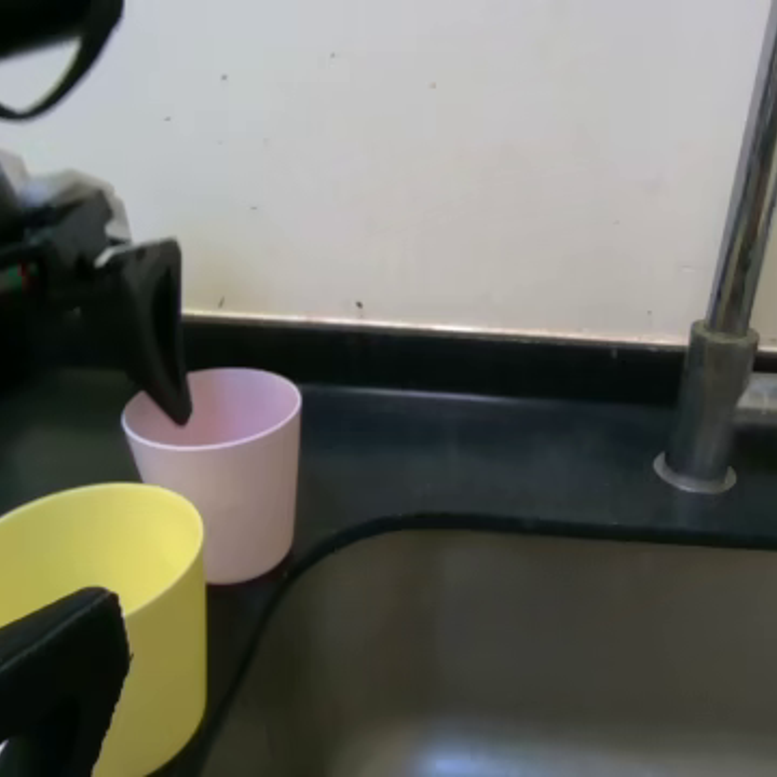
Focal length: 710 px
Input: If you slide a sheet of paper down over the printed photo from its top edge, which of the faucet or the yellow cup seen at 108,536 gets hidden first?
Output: the faucet
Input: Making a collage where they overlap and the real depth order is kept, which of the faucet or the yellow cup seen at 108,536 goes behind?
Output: the faucet
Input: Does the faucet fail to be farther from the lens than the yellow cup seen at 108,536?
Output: no
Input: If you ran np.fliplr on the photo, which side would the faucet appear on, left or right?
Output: left
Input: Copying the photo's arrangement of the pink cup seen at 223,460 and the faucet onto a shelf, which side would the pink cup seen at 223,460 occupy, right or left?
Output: left
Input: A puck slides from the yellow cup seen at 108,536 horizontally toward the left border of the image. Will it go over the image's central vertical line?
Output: no
